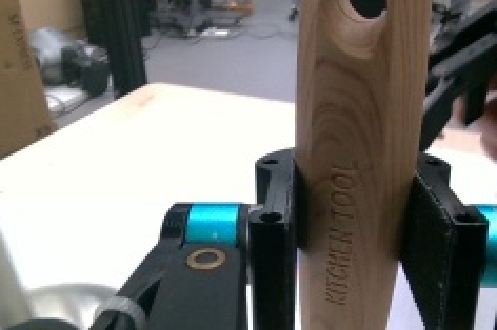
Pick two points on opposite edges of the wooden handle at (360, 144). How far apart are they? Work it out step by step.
Physical size ≈ 2.3 cm
Edges: (298, 141), (415, 147)
Size in pixels = √((415 - 298)² + (147 - 141)²) = 117 px
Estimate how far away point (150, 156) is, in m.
0.504
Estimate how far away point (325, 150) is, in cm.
8.9
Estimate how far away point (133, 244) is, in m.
0.374
